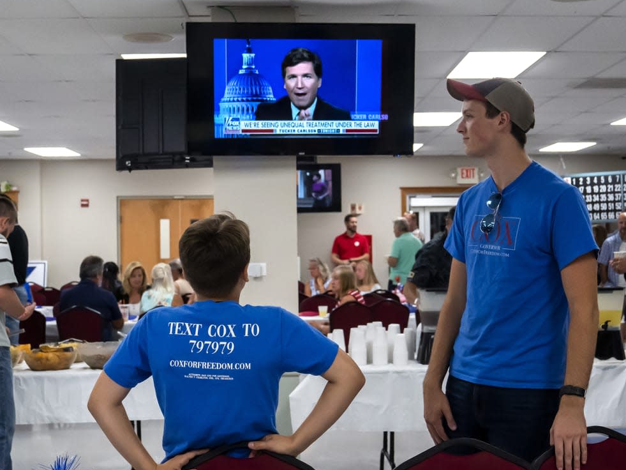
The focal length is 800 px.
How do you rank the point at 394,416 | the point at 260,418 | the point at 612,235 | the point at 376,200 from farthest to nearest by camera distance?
the point at 376,200
the point at 612,235
the point at 394,416
the point at 260,418

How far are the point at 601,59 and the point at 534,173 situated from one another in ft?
16.3

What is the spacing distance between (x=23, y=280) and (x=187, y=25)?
2.07 meters

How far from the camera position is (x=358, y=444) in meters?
5.42

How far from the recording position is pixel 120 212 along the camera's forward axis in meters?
13.6

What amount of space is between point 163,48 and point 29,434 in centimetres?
304

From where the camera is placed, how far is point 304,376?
4.52 m

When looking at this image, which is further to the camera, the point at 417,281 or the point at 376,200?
the point at 376,200

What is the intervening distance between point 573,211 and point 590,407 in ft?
7.31

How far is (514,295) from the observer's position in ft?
6.68

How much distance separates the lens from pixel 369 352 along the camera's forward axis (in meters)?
4.15

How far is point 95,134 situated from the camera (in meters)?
10.5

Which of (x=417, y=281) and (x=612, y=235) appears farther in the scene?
(x=612, y=235)

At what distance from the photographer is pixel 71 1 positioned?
16.4 ft

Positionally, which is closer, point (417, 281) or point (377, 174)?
point (417, 281)

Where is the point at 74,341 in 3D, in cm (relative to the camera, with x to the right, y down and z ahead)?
(-133, 59, 448)

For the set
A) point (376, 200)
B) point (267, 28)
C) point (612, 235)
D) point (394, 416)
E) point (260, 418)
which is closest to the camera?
point (260, 418)

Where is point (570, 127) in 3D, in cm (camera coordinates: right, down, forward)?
(332, -138, 1025)

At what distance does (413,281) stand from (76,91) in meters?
4.49

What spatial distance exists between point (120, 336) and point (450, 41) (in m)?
3.45

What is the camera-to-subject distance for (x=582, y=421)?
73.6 inches

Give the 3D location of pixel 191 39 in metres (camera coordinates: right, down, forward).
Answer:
(-0.73, -1.18, 4.85)

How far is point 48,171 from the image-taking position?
44.4ft
